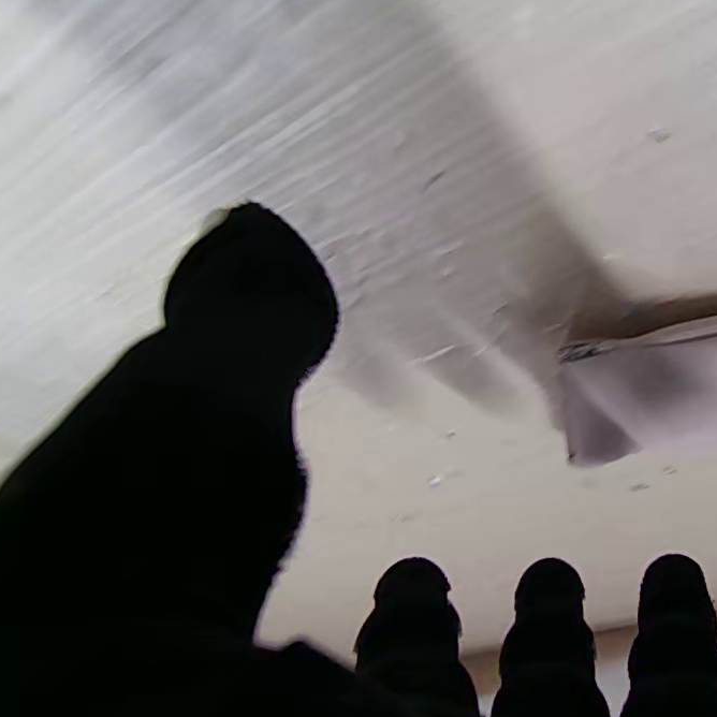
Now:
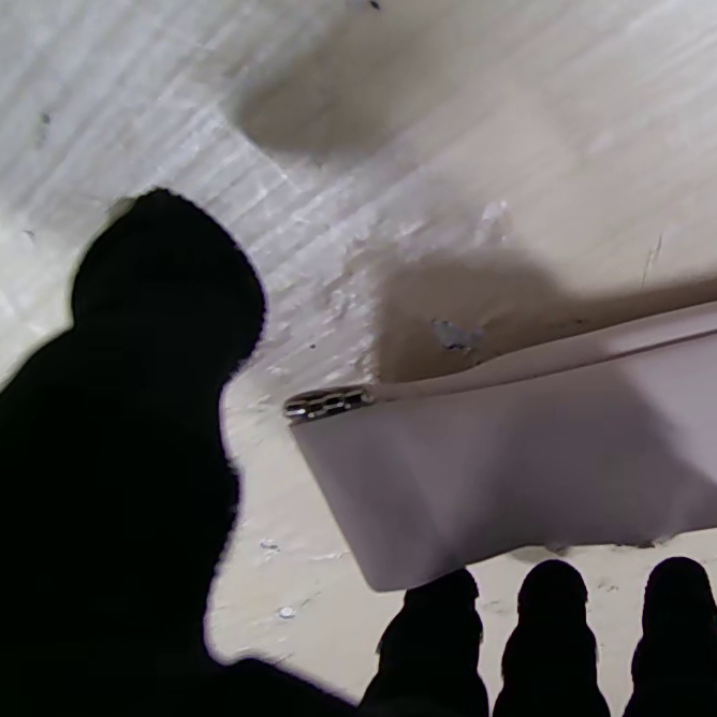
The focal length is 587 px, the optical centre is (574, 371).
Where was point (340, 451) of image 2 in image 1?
[583, 382]
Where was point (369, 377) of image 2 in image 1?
[577, 331]
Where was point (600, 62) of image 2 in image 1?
out of view
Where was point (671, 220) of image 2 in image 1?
out of view
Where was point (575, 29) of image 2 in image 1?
out of view
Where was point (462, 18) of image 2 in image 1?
out of view
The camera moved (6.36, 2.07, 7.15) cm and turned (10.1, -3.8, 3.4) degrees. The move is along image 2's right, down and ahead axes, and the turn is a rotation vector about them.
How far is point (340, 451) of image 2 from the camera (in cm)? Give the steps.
In image 1: (583, 382)
Lens distortion: small
Corrected for the turn = (583, 382) rotated by (-10.1, 3.8, -3.4) degrees = (626, 485)
Disparity in x = 626 - 340 = 286 px
Pixels from centre = 626 - 574 = 52 px
Depth = (focal length * move right - pixels from centre * move ahead) / disparity = (587 * 6.36 - 52 * 7.15) / 286 = (3733.32 - 371.8) / 286 = 3361.52 / 286 = 11.8 cm
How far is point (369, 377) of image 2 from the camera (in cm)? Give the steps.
In image 1: (577, 331)
Lens distortion: small
Corrected for the turn = (577, 331) rotated by (-10.1, 3.8, -3.4) degrees = (617, 434)
Disparity in x = 617 - 369 = 248 px
Pixels from centre = 617 - 574 = 43 px
Depth = (focal length * move right - pixels from centre * move ahead) / disparity = (587 * 6.36 - 43 * 7.15) / 248 = (3733.32 - 307.45) / 248 = 3425.87 / 248 = 13.8 cm
